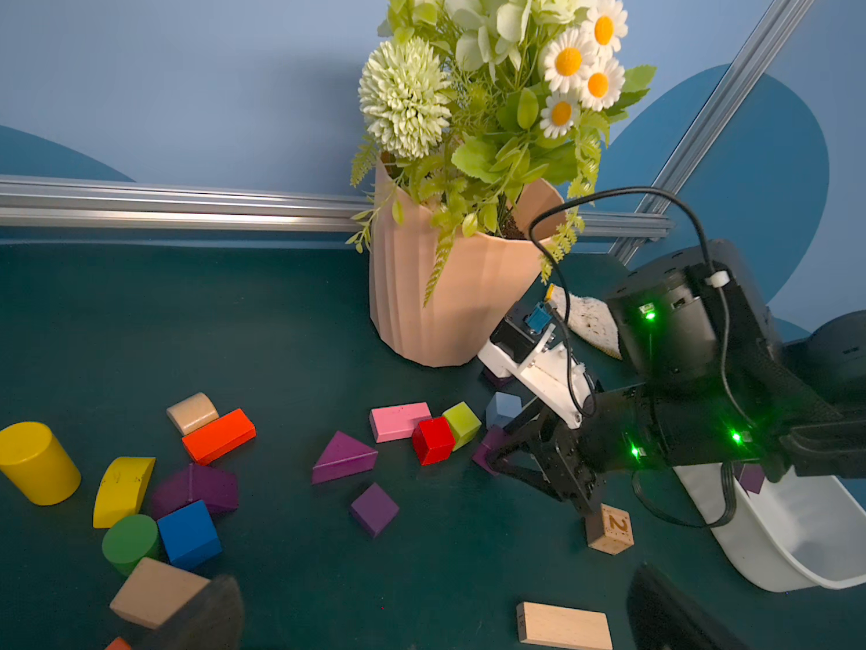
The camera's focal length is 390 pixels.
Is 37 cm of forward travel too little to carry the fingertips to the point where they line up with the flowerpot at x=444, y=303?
no

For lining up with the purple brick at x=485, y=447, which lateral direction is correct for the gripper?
right

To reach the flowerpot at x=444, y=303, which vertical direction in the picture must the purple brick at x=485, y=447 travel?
up

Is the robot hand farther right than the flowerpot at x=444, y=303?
no

